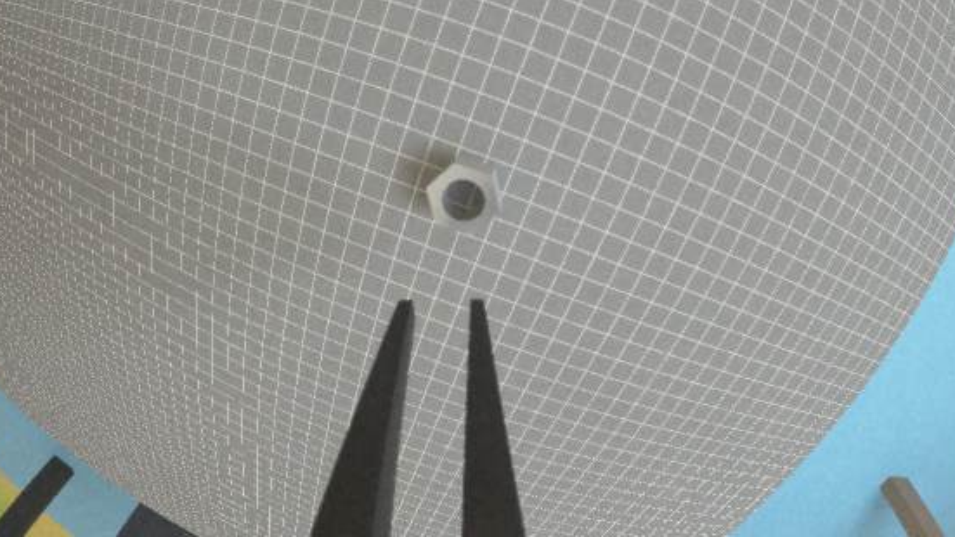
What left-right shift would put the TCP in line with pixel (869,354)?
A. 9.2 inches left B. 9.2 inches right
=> B.
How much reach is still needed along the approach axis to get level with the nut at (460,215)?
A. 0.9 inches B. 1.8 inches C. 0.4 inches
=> B.
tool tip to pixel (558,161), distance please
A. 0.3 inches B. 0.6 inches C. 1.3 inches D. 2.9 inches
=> D.
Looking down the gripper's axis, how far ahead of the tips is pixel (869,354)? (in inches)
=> 0.6 inches
